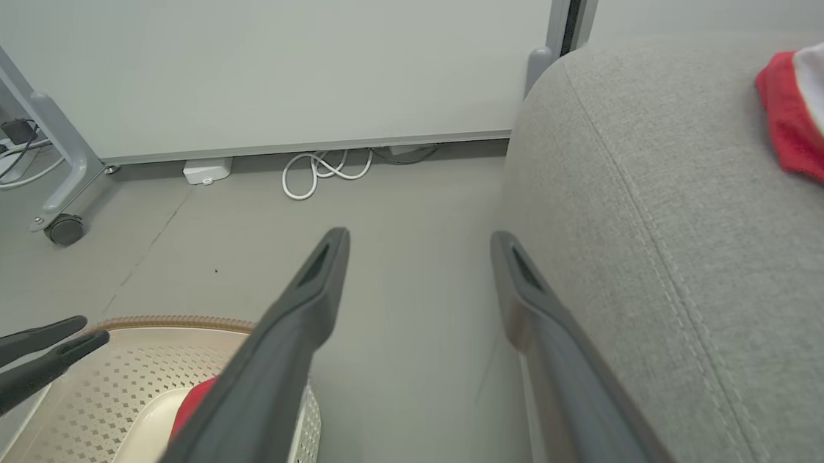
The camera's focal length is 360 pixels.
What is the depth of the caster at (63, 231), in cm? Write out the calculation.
Real size ≈ 6.8 cm
Edge pixels: (53, 242), (79, 216)
Size in pixels = √((79 − 53)² + (242 − 216)²) = 37 px
Depth = focal length × real size ÷ size in pixels = 360 × 6.8 ÷ 37 = 66.2 cm
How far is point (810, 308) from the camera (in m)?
0.13
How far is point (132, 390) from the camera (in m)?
0.43
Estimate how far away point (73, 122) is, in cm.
70.3
